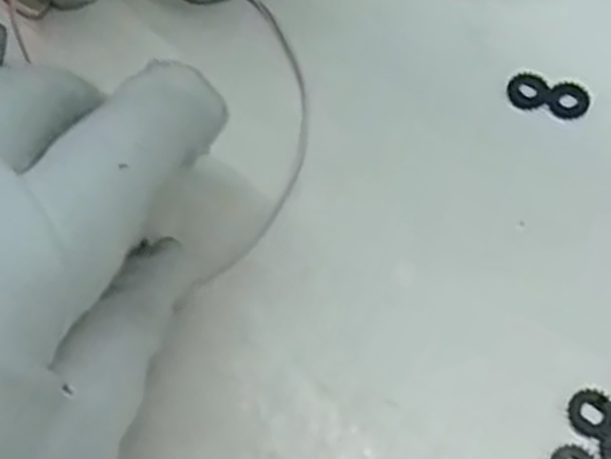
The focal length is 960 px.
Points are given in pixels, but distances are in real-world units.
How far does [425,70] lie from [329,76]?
26 mm

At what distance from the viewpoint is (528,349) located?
0.221 m

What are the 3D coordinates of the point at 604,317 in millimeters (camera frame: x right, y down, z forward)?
(69, 20, 222)

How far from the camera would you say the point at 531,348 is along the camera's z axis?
0.221 m

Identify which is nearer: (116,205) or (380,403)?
(116,205)

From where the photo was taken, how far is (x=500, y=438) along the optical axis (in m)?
0.213

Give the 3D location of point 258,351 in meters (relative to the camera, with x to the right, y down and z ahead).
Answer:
(-0.011, 0.028, 0.222)

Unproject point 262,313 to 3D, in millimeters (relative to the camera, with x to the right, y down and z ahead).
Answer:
(-10, 20, 226)

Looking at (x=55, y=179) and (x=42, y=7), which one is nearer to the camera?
(x=55, y=179)

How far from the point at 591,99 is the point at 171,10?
11.7 cm

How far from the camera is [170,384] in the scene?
21.7cm

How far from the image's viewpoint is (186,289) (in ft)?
0.713

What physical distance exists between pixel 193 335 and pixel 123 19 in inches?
3.86

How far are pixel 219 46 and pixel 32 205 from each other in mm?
111

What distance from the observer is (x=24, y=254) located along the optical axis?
0.157 meters

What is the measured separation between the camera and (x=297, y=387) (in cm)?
21.9

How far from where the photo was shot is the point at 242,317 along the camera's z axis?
225 millimetres

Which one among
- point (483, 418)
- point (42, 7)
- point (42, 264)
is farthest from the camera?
point (42, 7)

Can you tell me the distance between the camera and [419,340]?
0.735 feet

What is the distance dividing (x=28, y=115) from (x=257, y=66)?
0.087 m

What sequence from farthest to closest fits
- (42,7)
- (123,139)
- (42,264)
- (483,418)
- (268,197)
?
(42,7)
(268,197)
(483,418)
(123,139)
(42,264)

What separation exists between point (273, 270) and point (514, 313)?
0.057 m

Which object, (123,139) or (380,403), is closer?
(123,139)
